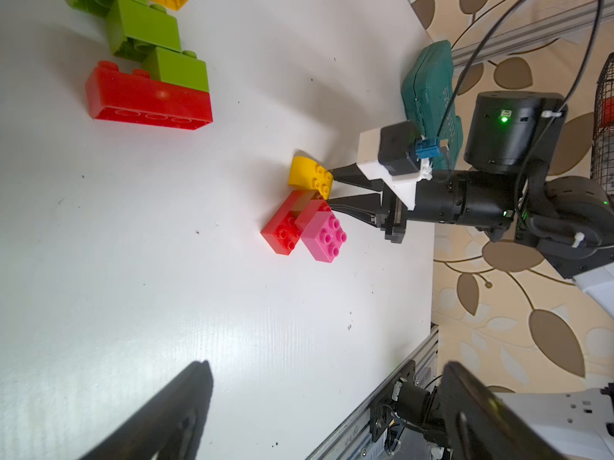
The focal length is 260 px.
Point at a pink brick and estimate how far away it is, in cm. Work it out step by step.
Pixel: (323, 235)
Endpoints: (307, 248), (340, 226)
Size in pixels = sqrt((340 - 307)**2 + (248 - 226)**2) = 40 px
Actual size ~ 3.9 cm
Distance = focal length * actual size / size in pixels = 260 * 3.9 / 40 = 25.4 cm
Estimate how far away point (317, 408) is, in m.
0.347
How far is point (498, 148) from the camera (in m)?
0.249
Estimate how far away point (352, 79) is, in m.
0.374
